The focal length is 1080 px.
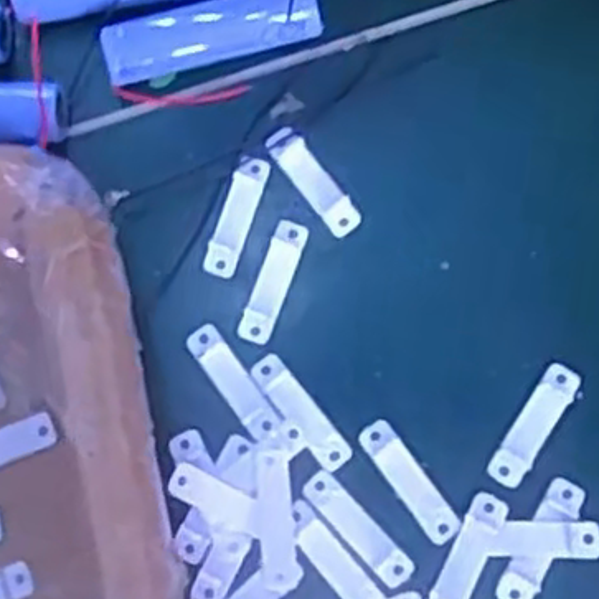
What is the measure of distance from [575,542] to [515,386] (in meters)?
0.044

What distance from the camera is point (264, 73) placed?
0.331 m

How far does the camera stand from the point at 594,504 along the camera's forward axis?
1.025ft

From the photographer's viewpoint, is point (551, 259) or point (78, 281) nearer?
point (78, 281)

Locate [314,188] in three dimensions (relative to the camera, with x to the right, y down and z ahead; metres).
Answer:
(0.004, -0.033, 0.325)

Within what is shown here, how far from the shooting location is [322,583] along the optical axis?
310mm

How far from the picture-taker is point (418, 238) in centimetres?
32.6

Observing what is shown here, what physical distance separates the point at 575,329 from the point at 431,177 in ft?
0.200

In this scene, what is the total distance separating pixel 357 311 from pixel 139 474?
10.6cm

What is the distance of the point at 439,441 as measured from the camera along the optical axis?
31.6 centimetres

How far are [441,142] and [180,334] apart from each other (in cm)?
9.8

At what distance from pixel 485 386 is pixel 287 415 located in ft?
0.189

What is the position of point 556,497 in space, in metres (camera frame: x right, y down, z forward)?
(0.071, 0.055, 0.312)

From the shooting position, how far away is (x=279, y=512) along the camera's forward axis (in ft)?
1.009

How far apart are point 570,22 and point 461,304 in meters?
0.097

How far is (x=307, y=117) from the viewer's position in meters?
0.330

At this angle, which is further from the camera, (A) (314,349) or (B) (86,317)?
(A) (314,349)

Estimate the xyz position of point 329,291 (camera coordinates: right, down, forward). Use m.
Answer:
(0.009, -0.003, 0.322)

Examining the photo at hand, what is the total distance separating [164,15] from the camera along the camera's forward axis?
32.7 cm

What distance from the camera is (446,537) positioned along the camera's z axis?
310 mm

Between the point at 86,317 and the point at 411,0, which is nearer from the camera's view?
the point at 86,317
